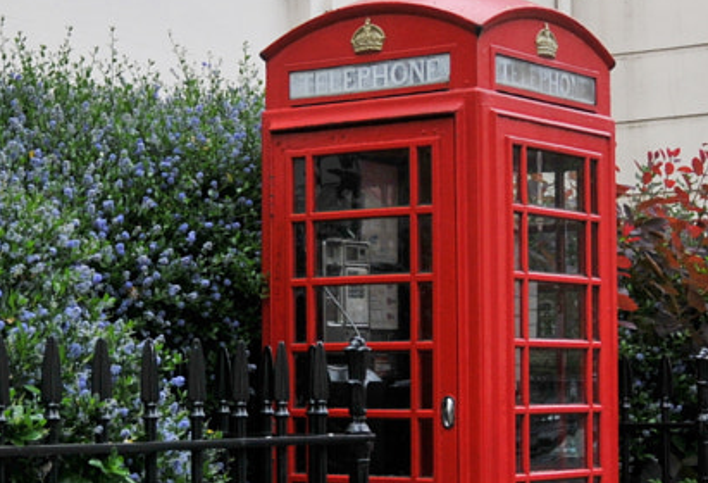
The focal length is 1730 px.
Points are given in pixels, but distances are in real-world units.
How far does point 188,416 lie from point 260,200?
6.13 feet

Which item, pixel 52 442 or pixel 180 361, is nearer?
pixel 52 442

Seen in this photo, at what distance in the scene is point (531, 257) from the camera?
6015 millimetres

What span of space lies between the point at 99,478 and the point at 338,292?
6.23ft

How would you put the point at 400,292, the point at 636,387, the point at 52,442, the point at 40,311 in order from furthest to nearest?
the point at 636,387 > the point at 400,292 > the point at 40,311 > the point at 52,442

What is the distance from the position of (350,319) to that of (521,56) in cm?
109

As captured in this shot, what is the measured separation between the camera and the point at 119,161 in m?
6.53

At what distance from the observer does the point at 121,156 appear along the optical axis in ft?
21.4

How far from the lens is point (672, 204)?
792 cm

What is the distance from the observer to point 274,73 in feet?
20.6

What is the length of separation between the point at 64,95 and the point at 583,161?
2.23 metres

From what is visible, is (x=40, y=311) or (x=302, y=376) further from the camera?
(x=302, y=376)

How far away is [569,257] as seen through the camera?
20.4ft

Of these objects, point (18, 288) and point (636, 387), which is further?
point (636, 387)

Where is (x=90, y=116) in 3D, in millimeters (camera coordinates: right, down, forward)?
(-1049, -496, 6888)

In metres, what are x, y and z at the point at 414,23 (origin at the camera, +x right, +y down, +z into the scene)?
(0.21, -0.75, 5.96)

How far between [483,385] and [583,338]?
2.37 ft

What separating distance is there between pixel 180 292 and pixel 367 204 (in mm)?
787

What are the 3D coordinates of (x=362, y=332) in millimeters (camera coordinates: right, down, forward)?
(30, 313, 5962)

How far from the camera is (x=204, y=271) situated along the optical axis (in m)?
6.35

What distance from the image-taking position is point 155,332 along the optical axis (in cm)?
633

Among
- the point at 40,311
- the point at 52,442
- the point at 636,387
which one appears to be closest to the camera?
the point at 52,442

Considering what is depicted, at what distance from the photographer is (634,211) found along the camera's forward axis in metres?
7.66
